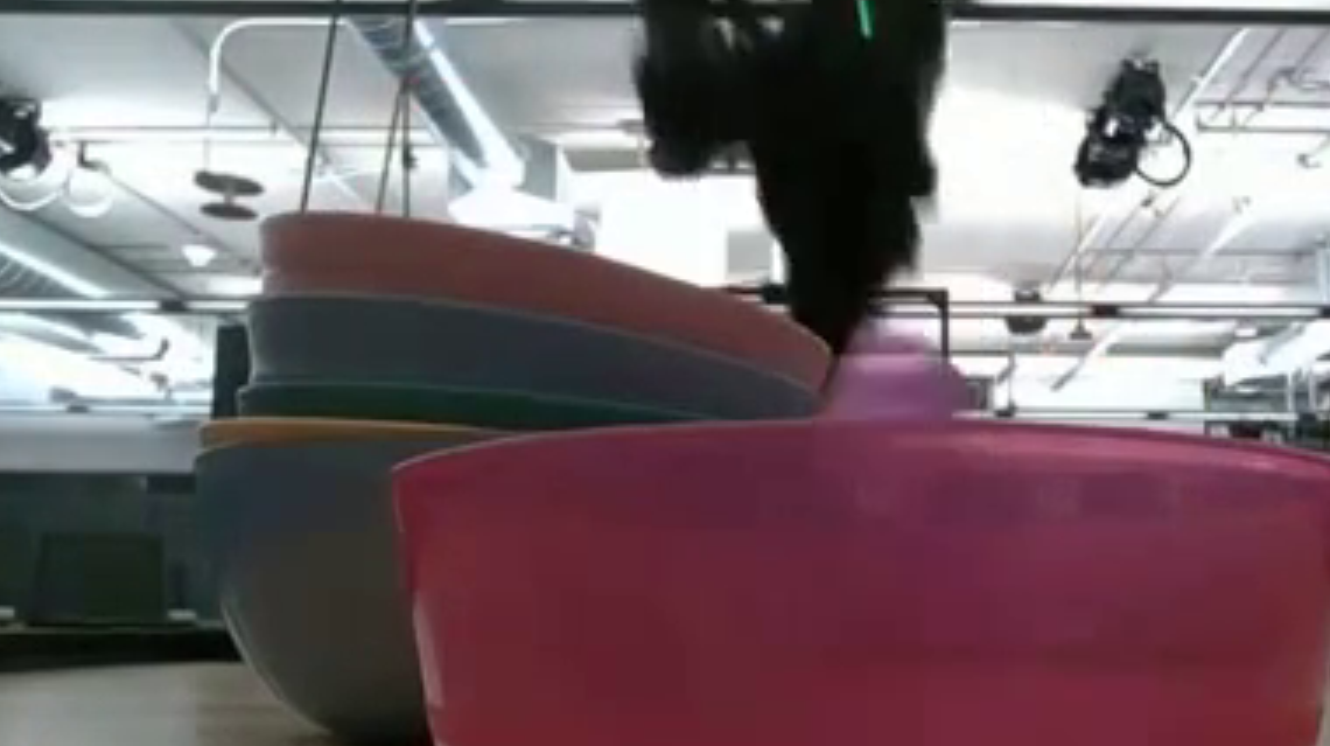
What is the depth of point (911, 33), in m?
0.41
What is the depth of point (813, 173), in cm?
40.1
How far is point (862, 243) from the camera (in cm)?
41.3
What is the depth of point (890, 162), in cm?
39.8
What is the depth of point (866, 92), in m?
0.34
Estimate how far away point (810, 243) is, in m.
0.42
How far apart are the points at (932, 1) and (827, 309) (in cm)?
12.0
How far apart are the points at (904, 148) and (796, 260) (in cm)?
7.1
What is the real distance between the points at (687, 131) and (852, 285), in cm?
8.7
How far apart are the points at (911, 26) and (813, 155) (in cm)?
6.4
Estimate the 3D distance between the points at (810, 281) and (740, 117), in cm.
7.7
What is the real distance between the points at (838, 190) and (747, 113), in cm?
5.1
